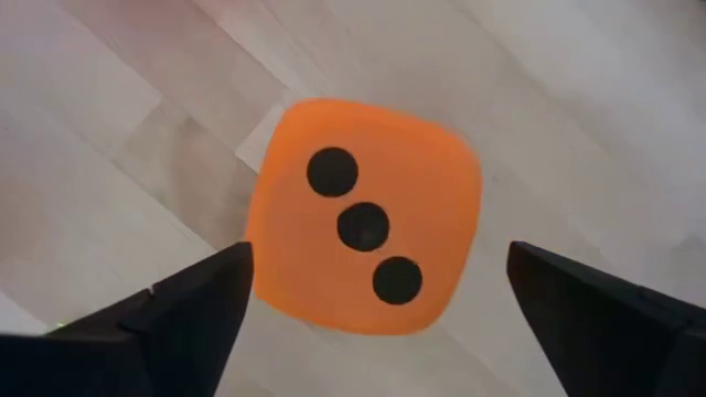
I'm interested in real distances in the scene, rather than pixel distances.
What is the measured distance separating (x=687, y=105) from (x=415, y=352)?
0.209 m

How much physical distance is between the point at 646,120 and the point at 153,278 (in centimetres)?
29.1

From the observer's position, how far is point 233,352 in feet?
0.659

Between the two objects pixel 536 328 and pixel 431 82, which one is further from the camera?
pixel 431 82

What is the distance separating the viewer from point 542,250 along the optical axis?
0.317 feet

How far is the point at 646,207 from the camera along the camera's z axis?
0.205 meters

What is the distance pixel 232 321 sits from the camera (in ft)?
0.302

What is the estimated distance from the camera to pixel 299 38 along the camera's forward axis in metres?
0.191

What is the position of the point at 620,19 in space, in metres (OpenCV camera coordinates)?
(0.149, -0.099, 0.197)

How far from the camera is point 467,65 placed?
0.641ft

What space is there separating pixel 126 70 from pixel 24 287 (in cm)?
13.1

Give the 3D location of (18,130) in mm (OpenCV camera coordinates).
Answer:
(-177, -36, 189)

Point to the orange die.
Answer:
(362, 216)

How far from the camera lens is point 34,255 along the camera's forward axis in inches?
7.61

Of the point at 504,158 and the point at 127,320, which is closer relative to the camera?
the point at 127,320

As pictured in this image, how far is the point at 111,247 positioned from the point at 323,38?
6.38 inches

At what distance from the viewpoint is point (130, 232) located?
195 millimetres

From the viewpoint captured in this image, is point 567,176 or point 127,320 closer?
point 127,320
